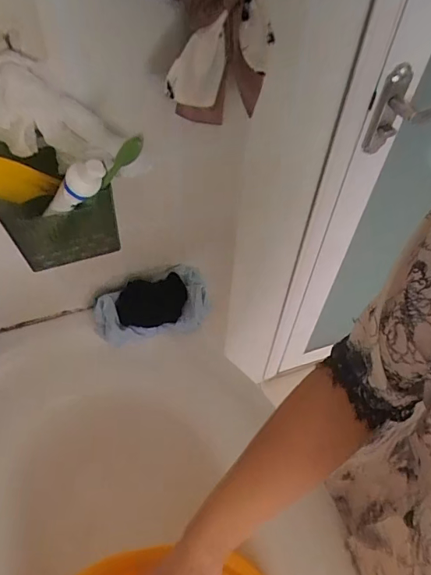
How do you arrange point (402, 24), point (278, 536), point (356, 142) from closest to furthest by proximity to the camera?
point (278, 536) < point (402, 24) < point (356, 142)

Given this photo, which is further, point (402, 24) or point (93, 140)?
point (402, 24)

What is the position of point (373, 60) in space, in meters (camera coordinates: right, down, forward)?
(0.221, -0.317, 0.619)

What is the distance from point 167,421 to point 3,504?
270 mm

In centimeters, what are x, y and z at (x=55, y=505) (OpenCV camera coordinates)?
(-24.7, 33.6, 68.0)

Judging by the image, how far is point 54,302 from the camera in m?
0.652

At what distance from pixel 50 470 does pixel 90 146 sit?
19.64 inches

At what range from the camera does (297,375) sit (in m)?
1.595

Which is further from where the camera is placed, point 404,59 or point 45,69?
point 404,59

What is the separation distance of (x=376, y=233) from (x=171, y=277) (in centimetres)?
59.8

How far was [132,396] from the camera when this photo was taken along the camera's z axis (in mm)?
673

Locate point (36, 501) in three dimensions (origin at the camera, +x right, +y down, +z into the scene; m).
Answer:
(-0.274, 0.326, 0.672)

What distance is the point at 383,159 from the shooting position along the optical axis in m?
0.836

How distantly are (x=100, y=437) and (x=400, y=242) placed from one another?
0.825 m

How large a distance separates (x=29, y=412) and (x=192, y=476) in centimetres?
27.5

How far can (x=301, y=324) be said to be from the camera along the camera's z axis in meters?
1.343

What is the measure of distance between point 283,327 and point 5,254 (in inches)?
35.39

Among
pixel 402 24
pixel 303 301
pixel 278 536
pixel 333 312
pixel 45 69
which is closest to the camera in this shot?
pixel 45 69

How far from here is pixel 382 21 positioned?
57.3cm

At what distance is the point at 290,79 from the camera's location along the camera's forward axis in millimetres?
571

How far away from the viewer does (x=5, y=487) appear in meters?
0.661

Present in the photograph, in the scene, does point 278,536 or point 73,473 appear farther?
point 73,473

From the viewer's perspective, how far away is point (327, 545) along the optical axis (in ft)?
1.666
